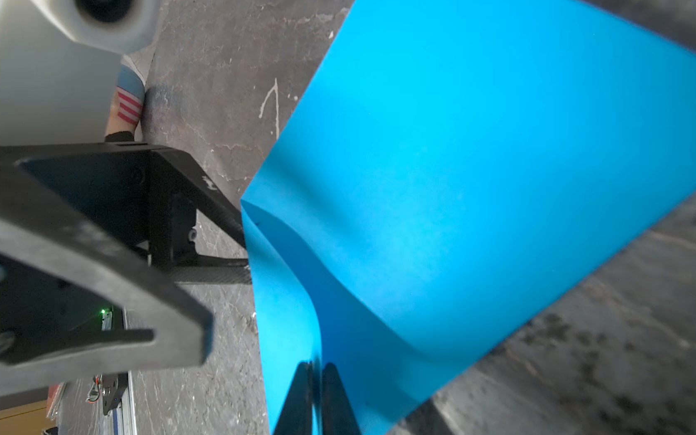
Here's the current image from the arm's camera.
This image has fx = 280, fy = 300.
[request] How far apart, point to point, are the spot at pixel (504, 358) and the paper seen at (495, 160)? I need it in cm. Answer in JSON.
[reply] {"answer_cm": 5.1}
[request] Length of the straight line joining the spot at pixel (228, 41) and the spot at pixel (491, 28)? I need it in cm. Answer in JSON.
[reply] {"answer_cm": 21.5}
[request] depth of the paper seen at (495, 160)
I need it in cm. Answer in JSON.
[reply] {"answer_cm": 8.0}
[request] how much further is the spot at pixel (228, 41) than the spot at pixel (504, 358) from the cam
I need it in cm. Answer in JSON.
[reply] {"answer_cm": 13.7}
[request] At what distance from the camera does the spot at pixel (63, 301) appear? I need it in cm. Answer in JSON.
[reply] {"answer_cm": 8.7}
[request] distance camera the spot at pixel (29, 102)
I need it in cm. Answer in JSON.
[reply] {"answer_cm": 8.4}
[request] What's the depth of the spot at pixel (491, 28) in this frame? I need it in cm. Answer in JSON.
[reply] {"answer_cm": 8.1}
